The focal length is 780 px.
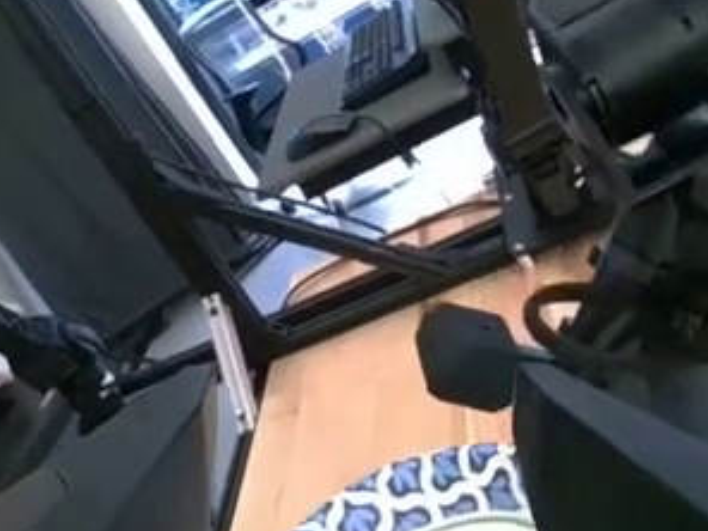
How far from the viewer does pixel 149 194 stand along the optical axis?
762 millimetres

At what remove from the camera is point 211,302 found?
82.7 centimetres

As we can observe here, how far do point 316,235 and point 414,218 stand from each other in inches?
7.83

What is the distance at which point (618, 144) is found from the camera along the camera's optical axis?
326 mm

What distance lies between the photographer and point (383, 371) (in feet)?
2.459

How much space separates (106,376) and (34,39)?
439 millimetres

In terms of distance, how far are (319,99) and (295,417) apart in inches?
27.73

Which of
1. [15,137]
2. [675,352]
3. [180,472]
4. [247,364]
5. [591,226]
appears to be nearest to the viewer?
[180,472]

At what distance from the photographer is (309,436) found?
728 millimetres

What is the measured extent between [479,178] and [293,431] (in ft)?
1.285

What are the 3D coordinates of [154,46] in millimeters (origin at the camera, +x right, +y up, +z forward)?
(-883, 964, 3362)

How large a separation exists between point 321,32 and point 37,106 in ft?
4.133

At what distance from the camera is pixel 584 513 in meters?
0.087

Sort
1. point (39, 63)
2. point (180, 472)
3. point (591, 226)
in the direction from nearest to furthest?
point (180, 472), point (39, 63), point (591, 226)

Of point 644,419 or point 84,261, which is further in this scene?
point 84,261

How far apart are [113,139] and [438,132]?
0.514m

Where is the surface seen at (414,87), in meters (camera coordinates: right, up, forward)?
(0.089, 0.267, 1.171)

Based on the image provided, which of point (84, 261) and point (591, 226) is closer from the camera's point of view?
point (591, 226)

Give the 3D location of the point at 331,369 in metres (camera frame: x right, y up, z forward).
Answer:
(-0.025, -0.106, 0.799)

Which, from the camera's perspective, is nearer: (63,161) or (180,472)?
(180,472)

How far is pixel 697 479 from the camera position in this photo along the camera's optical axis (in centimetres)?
7.2

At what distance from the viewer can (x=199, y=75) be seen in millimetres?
3479

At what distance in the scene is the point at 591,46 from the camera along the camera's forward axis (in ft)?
1.047
